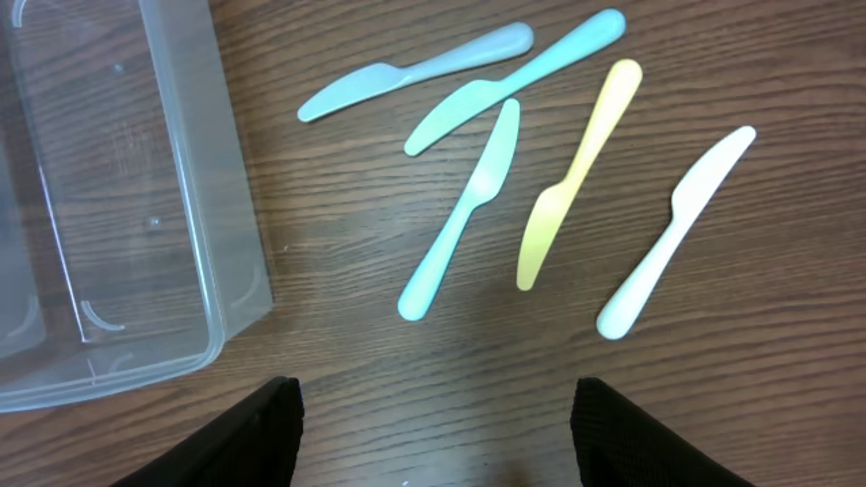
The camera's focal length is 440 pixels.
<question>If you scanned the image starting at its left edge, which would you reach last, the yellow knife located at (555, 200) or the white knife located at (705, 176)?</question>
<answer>the white knife</answer>
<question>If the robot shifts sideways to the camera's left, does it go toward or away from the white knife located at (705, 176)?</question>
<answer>away from</answer>
